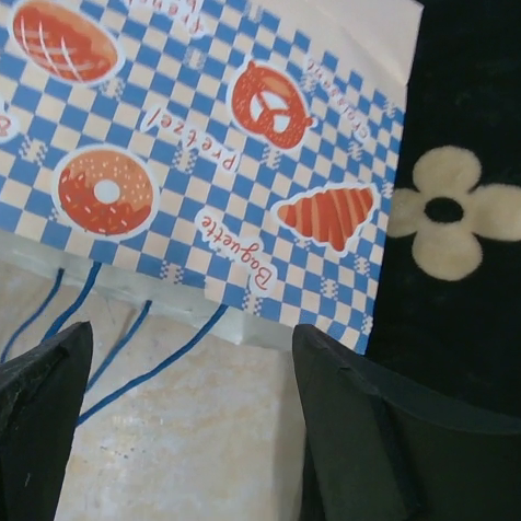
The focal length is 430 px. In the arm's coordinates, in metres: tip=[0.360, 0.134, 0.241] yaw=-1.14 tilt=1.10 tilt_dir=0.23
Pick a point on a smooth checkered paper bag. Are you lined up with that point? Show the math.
Smooth checkered paper bag: at (200, 147)
Where the gripper would land if lowered vertically: (143, 331)
Error right in the image ≈ 0.026 m
Error up in the image ≈ 0.097 m
Image right, in the arm's axes = (cos(yaw), sin(yaw)) = (cos(-1.14), sin(-1.14)) = (0.418, -0.909)
Image up, in the arm's axes = (-sin(yaw), cos(yaw)) = (0.909, 0.418)
Move = error right × image right + error up × image up = 0.026 × (0.418, -0.909) + 0.097 × (0.909, 0.418) = (0.099, 0.017) m
Goal = tip + move = (0.360, 0.134) + (0.099, 0.017) = (0.459, 0.151) m
Length of the move = √(0.099² + 0.017²) = 0.100 m
Lined up (within 0.02 m)? 0.100 ≥ 0.02, so no
